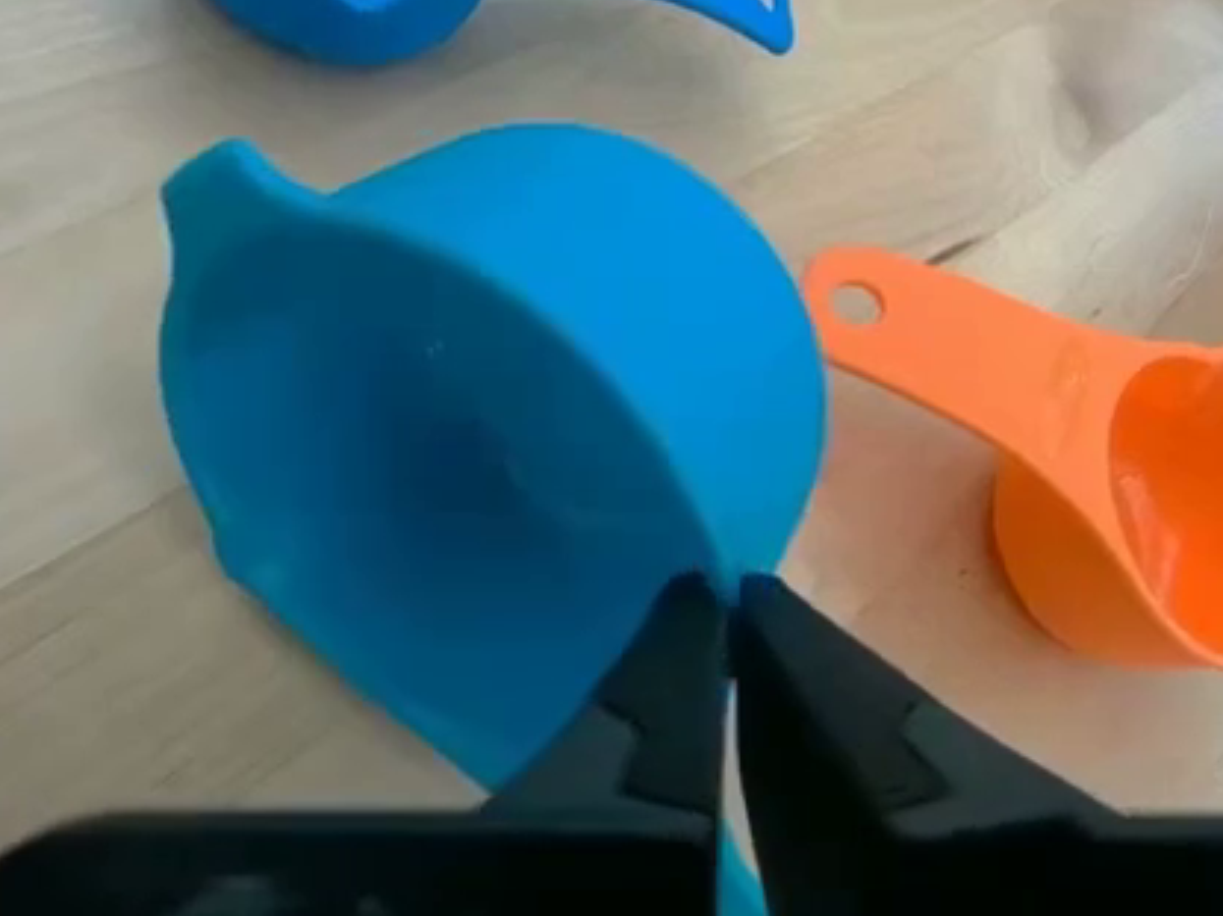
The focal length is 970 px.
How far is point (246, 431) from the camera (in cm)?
14.1
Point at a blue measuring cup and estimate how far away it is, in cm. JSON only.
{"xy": [493, 375], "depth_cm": 14.5}
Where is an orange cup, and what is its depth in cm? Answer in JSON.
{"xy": [1174, 561], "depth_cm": 23.3}
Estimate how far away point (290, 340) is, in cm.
13.6
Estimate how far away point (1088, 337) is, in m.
0.20
